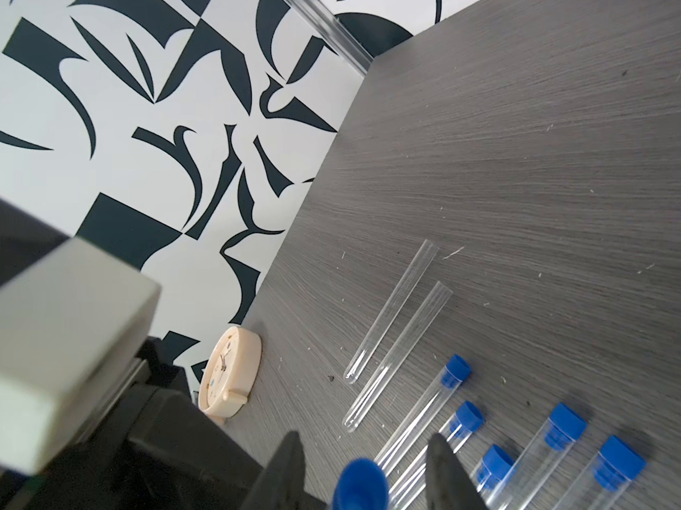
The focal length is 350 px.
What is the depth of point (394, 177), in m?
0.47
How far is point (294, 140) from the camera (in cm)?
70.9
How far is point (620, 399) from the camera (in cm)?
17.9
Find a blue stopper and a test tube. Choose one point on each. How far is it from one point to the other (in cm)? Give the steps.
Blue stopper: at (569, 426), depth: about 18.1 cm
Test tube: at (616, 465), depth: about 16.1 cm
Gap in the image plane: about 1.3 cm
Depth gap = 18.1 - 16.1 = 2.0 cm
Distance = sqrt(gap in the image plane^2 + depth gap^2) = sqrt(1.3^2 + 2.0^2) = 2.4 cm
